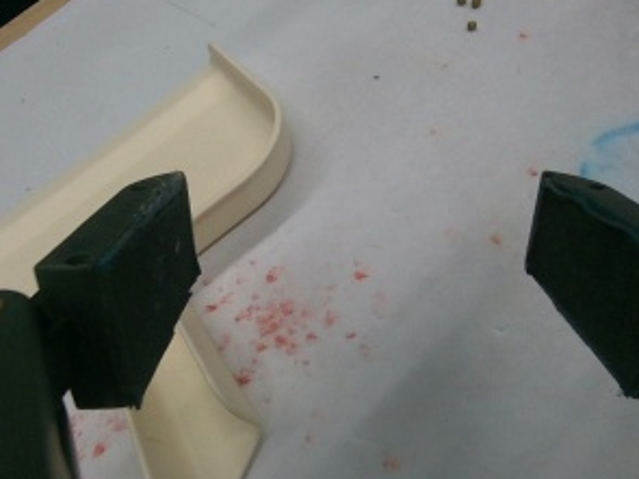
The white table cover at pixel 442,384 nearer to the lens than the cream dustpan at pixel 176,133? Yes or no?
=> Yes
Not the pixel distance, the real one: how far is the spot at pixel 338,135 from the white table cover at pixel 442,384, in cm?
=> 10.9
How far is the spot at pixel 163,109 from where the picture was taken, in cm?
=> 24.0
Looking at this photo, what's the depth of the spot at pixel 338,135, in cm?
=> 19.6
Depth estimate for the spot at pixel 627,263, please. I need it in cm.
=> 7.5
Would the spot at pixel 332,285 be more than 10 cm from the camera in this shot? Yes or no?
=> Yes
